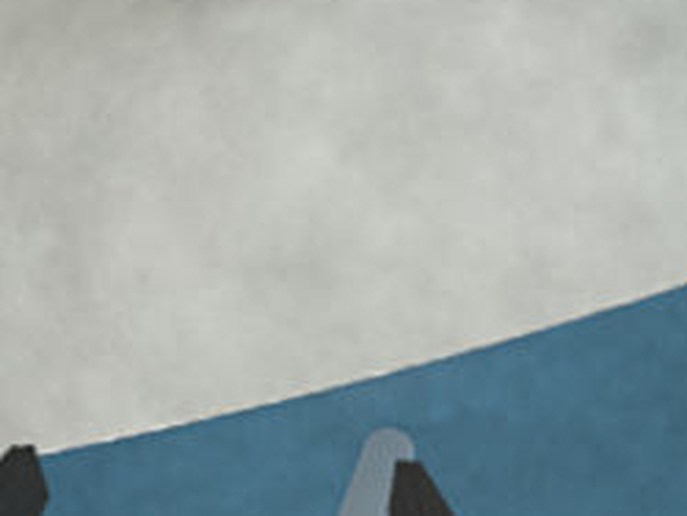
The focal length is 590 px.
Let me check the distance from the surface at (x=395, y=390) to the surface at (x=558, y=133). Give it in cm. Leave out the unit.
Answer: 79.8
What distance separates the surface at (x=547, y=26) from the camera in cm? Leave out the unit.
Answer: 28.0
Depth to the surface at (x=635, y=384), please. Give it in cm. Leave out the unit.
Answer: 95.1
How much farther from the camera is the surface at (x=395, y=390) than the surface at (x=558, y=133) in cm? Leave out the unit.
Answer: 74.0
